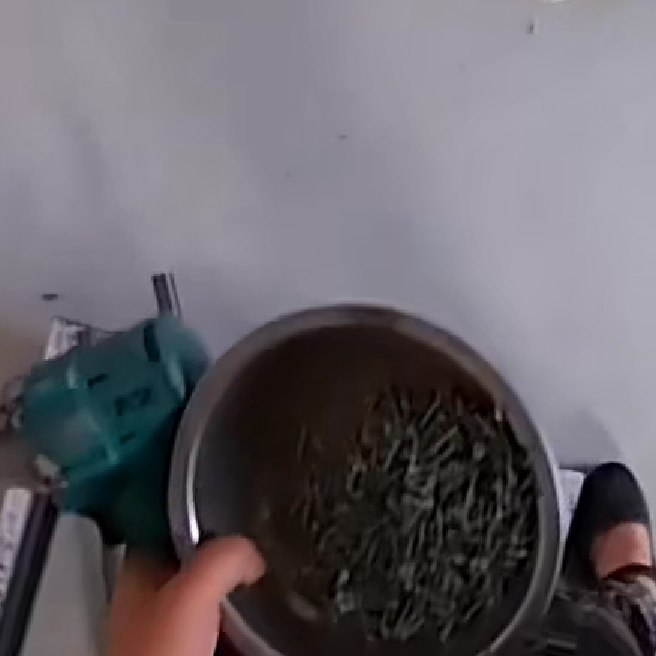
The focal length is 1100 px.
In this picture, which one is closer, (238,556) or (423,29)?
(238,556)

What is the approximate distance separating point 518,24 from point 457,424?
1.09m

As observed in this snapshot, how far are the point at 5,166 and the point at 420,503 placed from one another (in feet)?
4.09

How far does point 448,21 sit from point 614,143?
271 millimetres

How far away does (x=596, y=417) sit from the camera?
4.707 ft

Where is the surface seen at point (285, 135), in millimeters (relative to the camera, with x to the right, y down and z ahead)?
(-55, -255, 1512)

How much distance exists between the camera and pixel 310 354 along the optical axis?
0.54 metres

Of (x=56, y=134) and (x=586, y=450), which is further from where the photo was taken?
(x=56, y=134)

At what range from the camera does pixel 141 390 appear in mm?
512

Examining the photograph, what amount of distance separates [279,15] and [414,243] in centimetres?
35.2

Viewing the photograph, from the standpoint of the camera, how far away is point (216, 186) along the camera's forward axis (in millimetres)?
1521

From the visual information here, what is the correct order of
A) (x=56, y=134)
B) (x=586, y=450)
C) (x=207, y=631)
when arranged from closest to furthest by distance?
(x=207, y=631), (x=586, y=450), (x=56, y=134)

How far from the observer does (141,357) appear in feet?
1.71

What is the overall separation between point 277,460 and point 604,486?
0.91m

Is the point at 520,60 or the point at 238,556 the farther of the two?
the point at 520,60

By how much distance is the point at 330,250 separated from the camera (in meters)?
1.50

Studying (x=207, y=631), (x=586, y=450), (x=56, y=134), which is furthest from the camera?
(x=56, y=134)

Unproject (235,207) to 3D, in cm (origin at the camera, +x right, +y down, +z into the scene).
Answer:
(-12.2, -16.0, 151.3)

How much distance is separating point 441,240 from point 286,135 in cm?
25.0

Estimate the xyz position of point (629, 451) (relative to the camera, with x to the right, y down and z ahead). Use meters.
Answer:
(0.402, 0.164, 1.429)

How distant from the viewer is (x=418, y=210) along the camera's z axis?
4.872 feet

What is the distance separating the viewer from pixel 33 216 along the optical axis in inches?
62.65

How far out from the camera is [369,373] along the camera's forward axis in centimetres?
53.1
